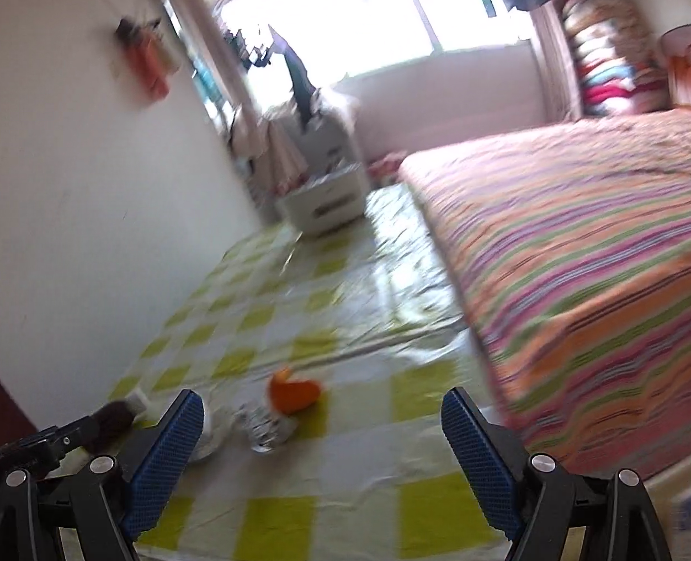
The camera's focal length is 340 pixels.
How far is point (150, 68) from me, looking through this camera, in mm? Roughly 969mm
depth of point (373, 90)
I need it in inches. Roughly 93.1in
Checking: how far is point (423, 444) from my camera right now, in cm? Roughly 20.8cm
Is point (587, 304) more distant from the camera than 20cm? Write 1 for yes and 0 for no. 1
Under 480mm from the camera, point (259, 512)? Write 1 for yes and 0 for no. 1
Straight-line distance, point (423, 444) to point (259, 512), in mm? Roughly 124mm
